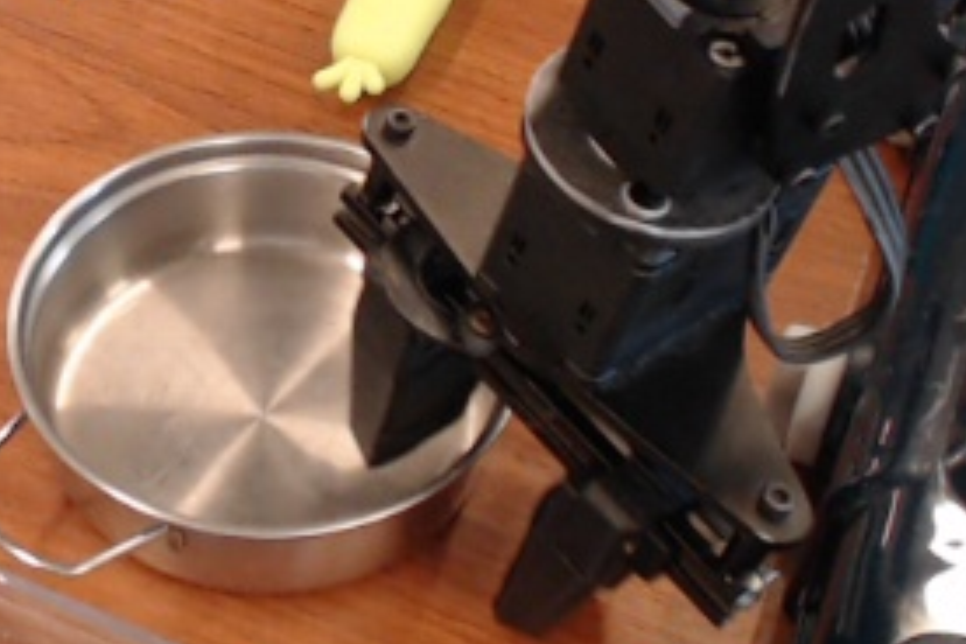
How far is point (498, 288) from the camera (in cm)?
35.1
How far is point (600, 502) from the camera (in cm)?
34.8
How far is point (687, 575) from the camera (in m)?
0.350
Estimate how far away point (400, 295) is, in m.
0.371
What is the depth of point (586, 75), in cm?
31.4
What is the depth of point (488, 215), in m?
0.365
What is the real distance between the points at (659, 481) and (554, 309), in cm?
3.5
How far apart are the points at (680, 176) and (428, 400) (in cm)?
11.1
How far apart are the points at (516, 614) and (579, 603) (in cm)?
2.1
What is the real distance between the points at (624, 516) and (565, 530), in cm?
1.3
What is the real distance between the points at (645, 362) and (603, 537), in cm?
2.9
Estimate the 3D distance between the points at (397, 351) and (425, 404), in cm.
2.8
